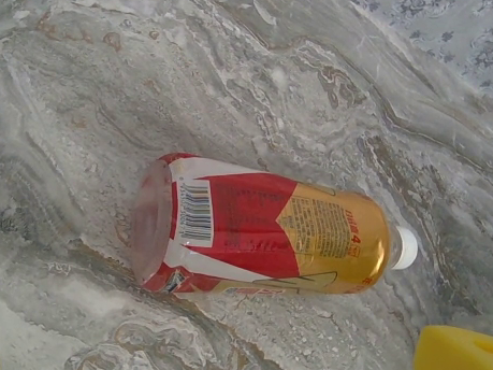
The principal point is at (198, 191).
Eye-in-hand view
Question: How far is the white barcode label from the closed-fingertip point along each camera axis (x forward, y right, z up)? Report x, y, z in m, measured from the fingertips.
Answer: (0.098, -0.003, 0.020)

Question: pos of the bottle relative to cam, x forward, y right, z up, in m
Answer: (0.196, 0.009, -0.017)

